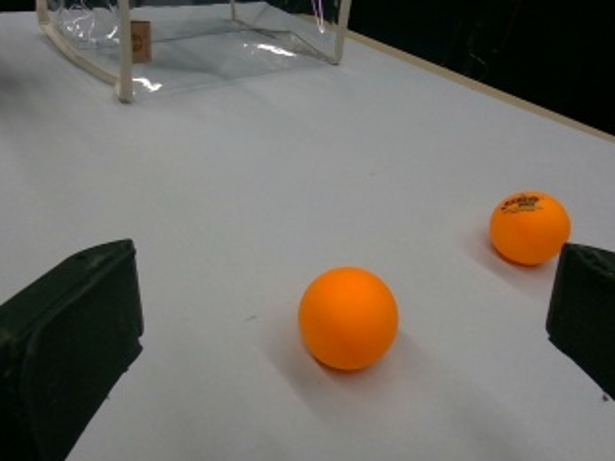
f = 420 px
Q1. Measure how far the spot at pixel (250, 100) and the printed ball at (531, 227) are from each other. In centimetres, please. Tell me briefly.
A1. 25.4 centimeters

Q2. Could you estimate how far the plain ball at (346, 317) is from the camera in centimetres? Tell me briefly.
A2. Roughly 15.3 centimeters from the viewpoint.

Q3. What's the depth to the spot at pixel (579, 279) in centimetres? Answer in a sentence.
A3. The spot at pixel (579, 279) sits about 7.9 centimeters away.

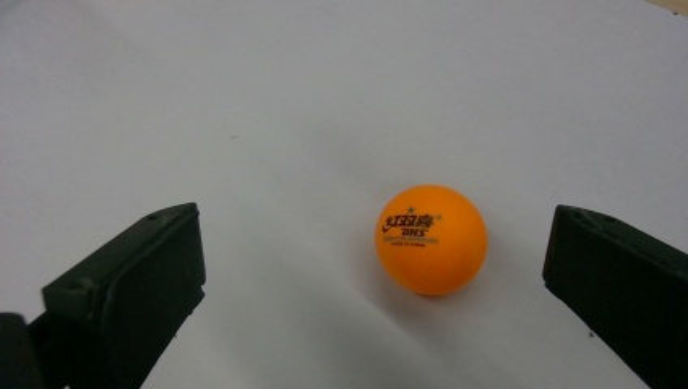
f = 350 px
Q4. Measure how far the spot at pixel (589, 96) and the ball at (432, 239) are from each other. In centimetres, please. Tell me briefly.
A4. 14.7 centimeters

Q5. Could you estimate how far the ball at (432, 239) is from the camera in centimetres? Tell me briefly.
A5. Roughly 11.0 centimeters from the viewpoint.

Q6. What's the depth to the spot at pixel (229, 371) in centimetres? Answer in a sentence.
A6. The spot at pixel (229, 371) sits about 12.6 centimeters away.

